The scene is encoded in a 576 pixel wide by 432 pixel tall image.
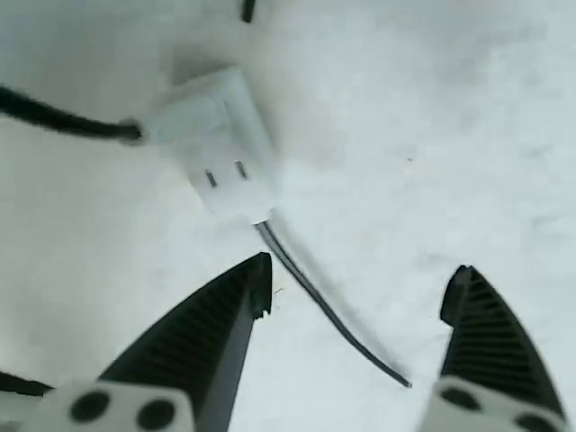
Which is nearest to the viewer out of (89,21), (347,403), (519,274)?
(89,21)

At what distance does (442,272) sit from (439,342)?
4.5 centimetres

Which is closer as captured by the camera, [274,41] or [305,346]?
[274,41]

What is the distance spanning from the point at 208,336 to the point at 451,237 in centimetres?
11.9

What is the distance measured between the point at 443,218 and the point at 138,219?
130 millimetres

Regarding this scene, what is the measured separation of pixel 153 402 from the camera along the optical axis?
0.243 feet

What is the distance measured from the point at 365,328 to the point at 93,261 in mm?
136

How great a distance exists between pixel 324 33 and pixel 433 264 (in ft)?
0.353

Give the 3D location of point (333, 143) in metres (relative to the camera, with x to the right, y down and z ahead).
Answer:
(0.014, -0.028, 0.155)

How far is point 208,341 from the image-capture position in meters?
0.093

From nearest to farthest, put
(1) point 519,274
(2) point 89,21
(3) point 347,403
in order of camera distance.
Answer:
1. (2) point 89,21
2. (1) point 519,274
3. (3) point 347,403

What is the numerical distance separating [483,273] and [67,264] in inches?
7.59

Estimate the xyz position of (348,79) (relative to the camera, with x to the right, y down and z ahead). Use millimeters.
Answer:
(18, -48, 142)

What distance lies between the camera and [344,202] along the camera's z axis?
0.550ft

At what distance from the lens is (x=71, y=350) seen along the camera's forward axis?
224mm

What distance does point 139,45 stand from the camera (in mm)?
140

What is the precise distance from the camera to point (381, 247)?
178mm

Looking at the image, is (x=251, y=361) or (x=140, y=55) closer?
(x=140, y=55)

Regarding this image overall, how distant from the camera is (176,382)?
3.21 inches

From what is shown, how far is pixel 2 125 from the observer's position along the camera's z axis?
158 mm

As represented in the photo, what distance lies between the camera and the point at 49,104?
152mm

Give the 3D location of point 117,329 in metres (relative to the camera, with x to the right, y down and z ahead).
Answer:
(-0.094, 0.060, 0.214)

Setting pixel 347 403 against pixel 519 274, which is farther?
pixel 347 403
